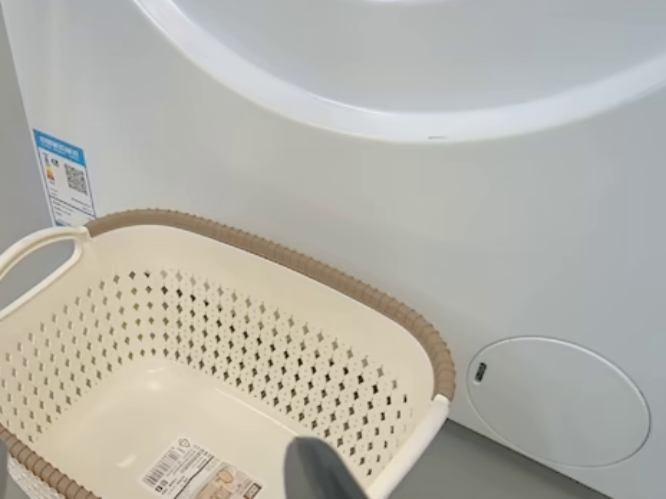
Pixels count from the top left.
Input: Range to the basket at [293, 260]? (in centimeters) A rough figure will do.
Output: 47 centimeters
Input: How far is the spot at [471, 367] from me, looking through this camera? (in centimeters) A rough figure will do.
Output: 47 centimeters
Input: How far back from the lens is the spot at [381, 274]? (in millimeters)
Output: 467 millimeters
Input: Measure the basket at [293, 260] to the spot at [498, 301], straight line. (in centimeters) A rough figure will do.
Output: 12 centimeters
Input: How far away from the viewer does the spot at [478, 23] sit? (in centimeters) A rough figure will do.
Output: 38 centimeters
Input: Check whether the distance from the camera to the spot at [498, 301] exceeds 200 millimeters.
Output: yes
